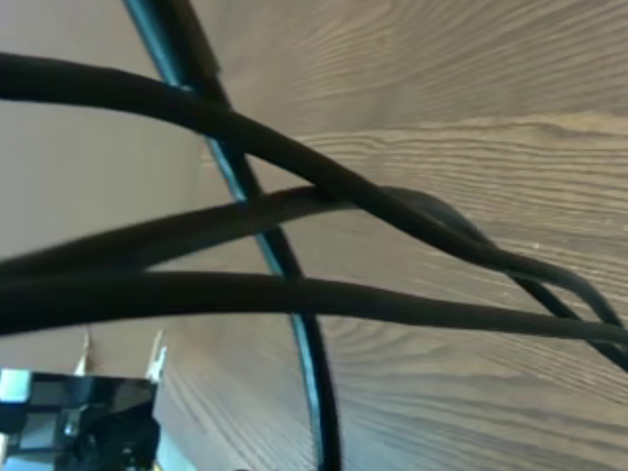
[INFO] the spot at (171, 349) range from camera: 0.963 m
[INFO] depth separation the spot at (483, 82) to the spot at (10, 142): 0.456 m
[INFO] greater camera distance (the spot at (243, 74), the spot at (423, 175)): The spot at (243, 74)
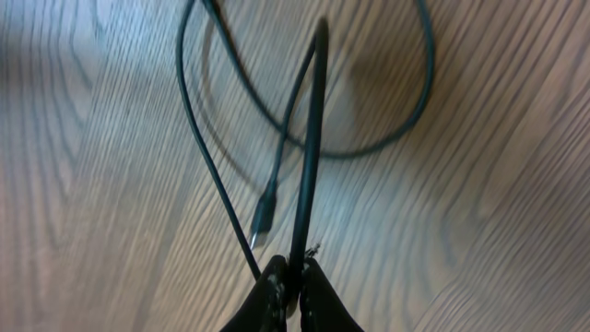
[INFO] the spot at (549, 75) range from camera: 0.173 m
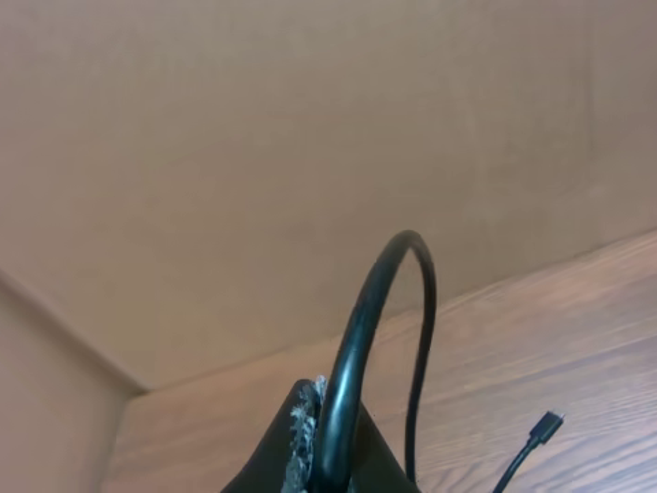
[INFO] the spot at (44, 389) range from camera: 0.735 m
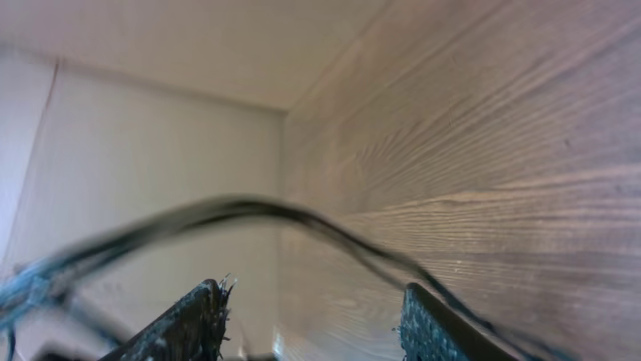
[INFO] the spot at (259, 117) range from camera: 1.111 m
